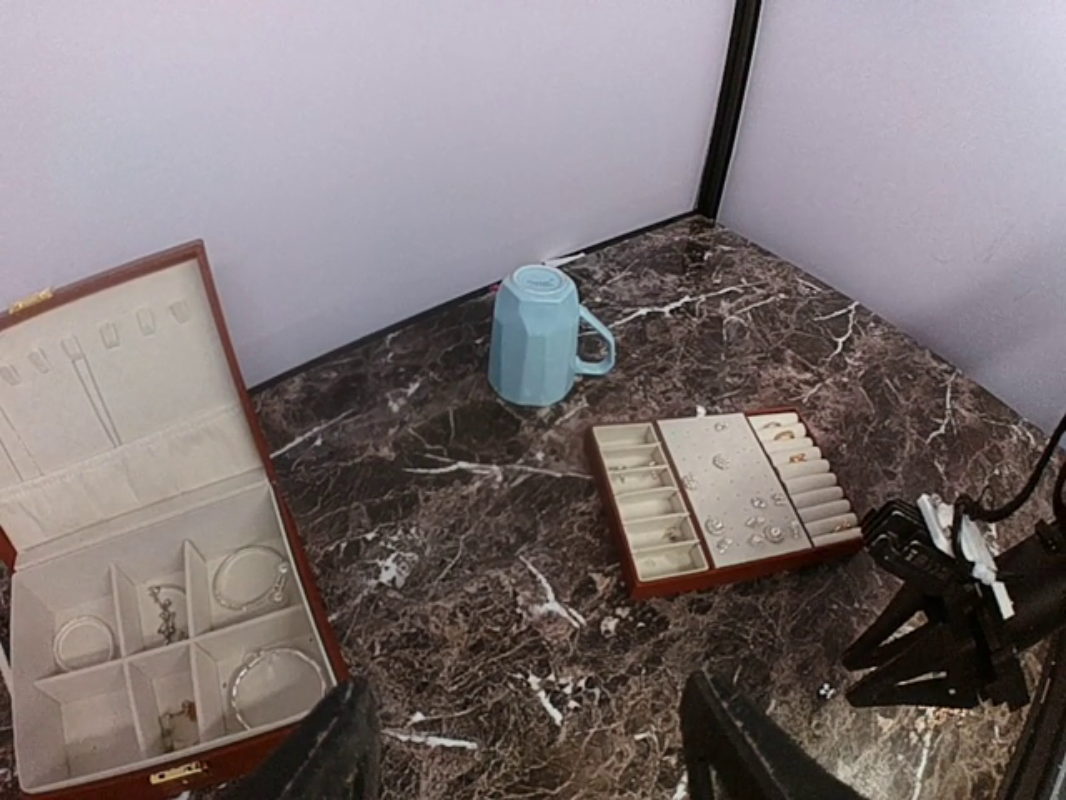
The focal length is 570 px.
Input: Which has the shorter real-world length, the cream-lined tray at (723, 499) or the light-blue mug?
A: the cream-lined tray
B: the light-blue mug
Output: B
Input: For a robot that picked up the reddish wooden box at (139, 479), which way would it carry it to reach the light-blue mug, left or right in the frame?
A: right
B: left
Output: A
Input: Going by the photo, to move the light-blue mug to where the cream-lined tray at (723, 499) is, would you go right or left?
A: right
B: left
Output: A
Input: To get to the light-blue mug, what vertical direction in the photo does the reddish wooden box at (139, 479) need to move in?
A: down
B: up
Output: B
Input: Does the cream-lined tray at (723, 499) need to move down or up in the image so that it reaches the light-blue mug?
A: down
B: up
Output: B
